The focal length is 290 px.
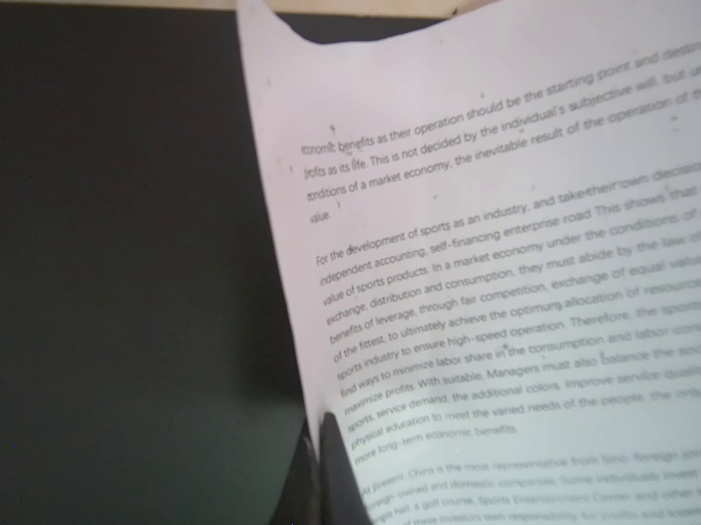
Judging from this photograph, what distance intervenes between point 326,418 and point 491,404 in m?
0.062

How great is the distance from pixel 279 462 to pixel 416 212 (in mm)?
103

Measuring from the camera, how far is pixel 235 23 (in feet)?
0.303

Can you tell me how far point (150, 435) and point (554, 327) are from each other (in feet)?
0.494

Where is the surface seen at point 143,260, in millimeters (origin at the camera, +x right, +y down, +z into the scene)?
(-74, -1, 96)

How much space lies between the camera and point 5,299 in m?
0.091

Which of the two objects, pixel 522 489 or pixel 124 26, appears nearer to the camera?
pixel 124 26

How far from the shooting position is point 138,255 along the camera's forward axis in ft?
0.315

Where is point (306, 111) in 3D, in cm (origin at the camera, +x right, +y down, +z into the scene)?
(-1.4, -4.5, 9.2)

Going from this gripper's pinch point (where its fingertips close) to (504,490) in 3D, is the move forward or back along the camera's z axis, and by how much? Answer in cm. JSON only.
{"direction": "forward", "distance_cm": 2.3}

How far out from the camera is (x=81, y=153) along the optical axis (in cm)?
8.9

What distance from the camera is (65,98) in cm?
8.7

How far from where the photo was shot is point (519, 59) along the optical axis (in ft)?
0.324

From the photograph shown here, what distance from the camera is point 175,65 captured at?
0.297 feet

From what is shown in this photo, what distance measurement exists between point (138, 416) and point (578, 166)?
174 millimetres

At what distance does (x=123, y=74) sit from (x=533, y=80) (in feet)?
0.434

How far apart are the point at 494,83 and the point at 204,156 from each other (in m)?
0.097

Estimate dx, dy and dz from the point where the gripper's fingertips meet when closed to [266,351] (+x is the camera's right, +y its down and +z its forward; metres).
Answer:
(-0.020, -0.020, 0.014)

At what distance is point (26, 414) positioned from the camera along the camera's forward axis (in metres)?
0.096

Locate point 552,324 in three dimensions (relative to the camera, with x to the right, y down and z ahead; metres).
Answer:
(0.067, 0.020, 0.108)

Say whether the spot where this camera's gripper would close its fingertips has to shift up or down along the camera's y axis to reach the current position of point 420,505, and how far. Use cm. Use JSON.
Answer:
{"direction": "down", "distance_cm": 3.7}

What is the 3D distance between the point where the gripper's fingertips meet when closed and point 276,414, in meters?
0.025

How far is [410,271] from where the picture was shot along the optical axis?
4.16 inches

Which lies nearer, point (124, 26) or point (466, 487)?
point (124, 26)
